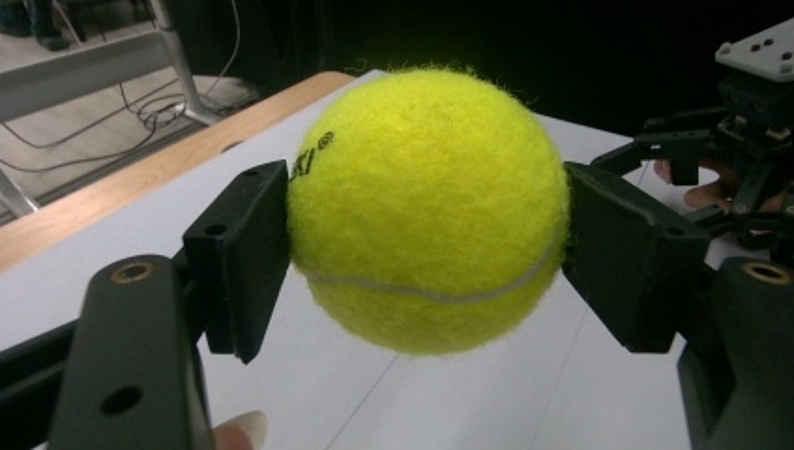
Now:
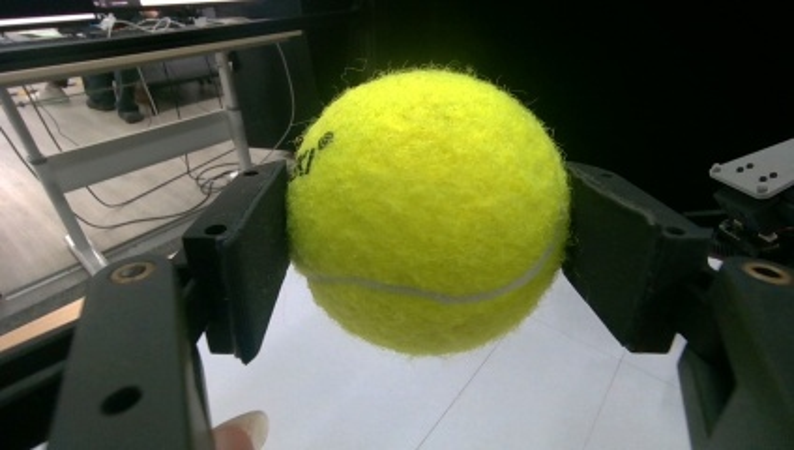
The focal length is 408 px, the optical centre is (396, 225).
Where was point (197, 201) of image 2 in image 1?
[141, 138]
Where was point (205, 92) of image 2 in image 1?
[139, 14]
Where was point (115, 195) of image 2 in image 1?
[43, 135]
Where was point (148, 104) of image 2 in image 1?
[68, 27]
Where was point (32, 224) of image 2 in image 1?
out of view
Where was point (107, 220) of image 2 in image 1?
[38, 163]
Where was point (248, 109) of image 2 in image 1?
[187, 30]
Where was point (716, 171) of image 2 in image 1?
[724, 53]
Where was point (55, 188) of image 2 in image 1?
out of view
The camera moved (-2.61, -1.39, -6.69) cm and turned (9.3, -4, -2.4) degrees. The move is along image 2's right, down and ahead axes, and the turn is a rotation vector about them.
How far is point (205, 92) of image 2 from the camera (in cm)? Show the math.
Same point in image 1: (139, 14)
Lens distortion: small
With the camera's turn undone = (139, 14) rotated by (-9.3, 4, 2.4) degrees = (199, 89)
Parallax in x = 199 − 205 = -6 px, too small to triangulate
Depth by eye ≈ 374.2 cm
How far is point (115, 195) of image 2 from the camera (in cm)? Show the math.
Same point in image 1: (43, 135)
Lens distortion: small
With the camera's turn undone = (43, 135) rotated by (-9.3, 4, 2.4) degrees = (100, 193)
Parallax in x = 100 − 115 = -15 px
Pixels from centre = 100 − 396 = -296 px
Depth = (focal length × move right − pixels from centre × move ahead) ÷ parallax = (408 × (-2.61) − (-296) × (-6.69)) ÷ (-15) = (-1064.88 − 1980.24) ÷ (-15) = -3045.12 ÷ (-15) = 203.0 cm
